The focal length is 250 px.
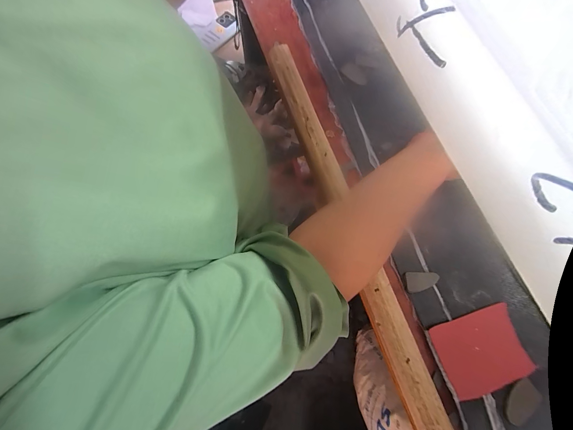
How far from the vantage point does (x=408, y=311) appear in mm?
313

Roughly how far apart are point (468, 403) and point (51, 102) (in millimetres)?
442

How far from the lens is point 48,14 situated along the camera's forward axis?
13.0 centimetres

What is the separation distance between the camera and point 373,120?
1.255 ft

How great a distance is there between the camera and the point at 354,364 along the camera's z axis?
1.133m

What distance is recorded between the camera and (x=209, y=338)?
0.136 metres

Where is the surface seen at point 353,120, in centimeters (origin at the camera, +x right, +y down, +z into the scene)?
(10.2, -14.5, 38.5)

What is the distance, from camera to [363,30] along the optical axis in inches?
17.04

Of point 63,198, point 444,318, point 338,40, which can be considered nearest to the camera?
point 63,198

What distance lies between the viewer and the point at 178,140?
17.4cm

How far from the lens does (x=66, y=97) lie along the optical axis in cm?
13.5

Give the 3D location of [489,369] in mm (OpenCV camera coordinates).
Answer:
(236, 179, 293)

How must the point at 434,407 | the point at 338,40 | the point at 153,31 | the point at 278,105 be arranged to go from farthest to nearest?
the point at 278,105
the point at 338,40
the point at 434,407
the point at 153,31

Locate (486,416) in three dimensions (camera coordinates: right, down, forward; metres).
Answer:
(0.220, 0.222, 0.277)

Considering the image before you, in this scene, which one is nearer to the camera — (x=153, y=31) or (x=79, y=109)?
(x=79, y=109)

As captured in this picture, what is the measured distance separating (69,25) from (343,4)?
480 mm

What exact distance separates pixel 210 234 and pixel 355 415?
1292 mm

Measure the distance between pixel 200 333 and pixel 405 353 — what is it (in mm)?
250

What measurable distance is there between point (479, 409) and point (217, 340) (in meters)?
0.322

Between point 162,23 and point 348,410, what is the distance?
1.402 meters

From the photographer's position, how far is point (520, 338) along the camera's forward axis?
30.8 centimetres

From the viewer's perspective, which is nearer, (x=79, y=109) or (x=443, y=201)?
(x=79, y=109)

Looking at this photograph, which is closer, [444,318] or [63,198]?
[63,198]
